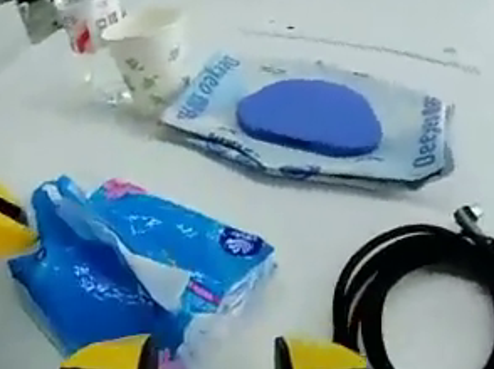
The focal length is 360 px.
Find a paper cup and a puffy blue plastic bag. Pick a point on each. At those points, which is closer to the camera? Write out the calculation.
Paper cup: pixel (147, 41), depth ≈ 26.5 cm
Puffy blue plastic bag: pixel (128, 262), depth ≈ 15.6 cm
Depths: 15.6 < 26.5
Answer: puffy blue plastic bag
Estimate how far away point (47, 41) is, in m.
0.644
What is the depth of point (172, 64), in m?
0.285
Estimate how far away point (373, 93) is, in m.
0.261
